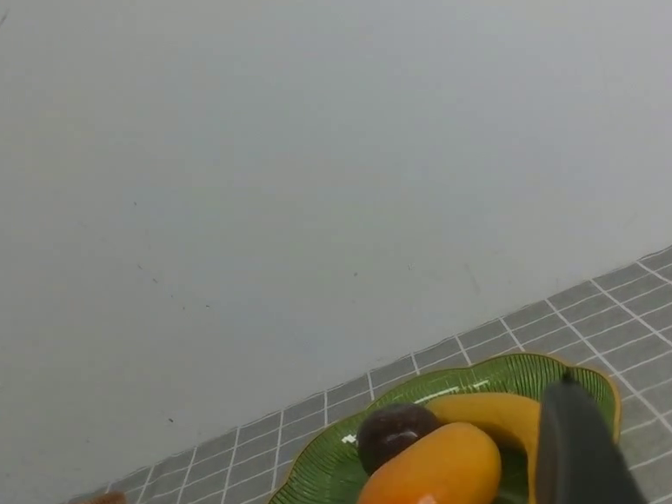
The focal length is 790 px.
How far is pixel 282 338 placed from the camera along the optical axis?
81.7 centimetres

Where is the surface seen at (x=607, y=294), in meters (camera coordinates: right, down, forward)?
(0.261, 0.041, 0.756)

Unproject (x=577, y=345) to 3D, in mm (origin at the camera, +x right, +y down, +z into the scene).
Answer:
(211, 82, 685)

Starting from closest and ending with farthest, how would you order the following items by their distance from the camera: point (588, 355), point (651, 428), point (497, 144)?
point (651, 428) → point (588, 355) → point (497, 144)

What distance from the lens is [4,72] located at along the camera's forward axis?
0.709 m

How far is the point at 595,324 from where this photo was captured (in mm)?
706

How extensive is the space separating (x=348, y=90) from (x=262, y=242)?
0.561ft

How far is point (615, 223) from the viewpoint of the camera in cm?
78.7

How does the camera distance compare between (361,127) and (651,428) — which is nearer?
(651,428)

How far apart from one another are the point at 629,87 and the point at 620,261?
0.577 feet

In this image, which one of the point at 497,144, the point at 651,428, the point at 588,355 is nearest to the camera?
the point at 651,428

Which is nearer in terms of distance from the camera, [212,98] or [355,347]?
[212,98]

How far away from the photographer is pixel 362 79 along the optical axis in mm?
726

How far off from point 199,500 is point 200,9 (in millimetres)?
439

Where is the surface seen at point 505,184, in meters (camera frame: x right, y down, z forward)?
(0.166, -0.066, 0.769)

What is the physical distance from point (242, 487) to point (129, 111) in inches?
14.02

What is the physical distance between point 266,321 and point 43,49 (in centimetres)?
33.1

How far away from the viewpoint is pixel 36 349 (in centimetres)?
80.8

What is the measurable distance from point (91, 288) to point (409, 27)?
39.8cm

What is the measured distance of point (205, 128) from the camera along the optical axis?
2.415ft

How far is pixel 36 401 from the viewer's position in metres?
0.827

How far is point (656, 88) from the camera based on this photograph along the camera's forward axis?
0.742 metres
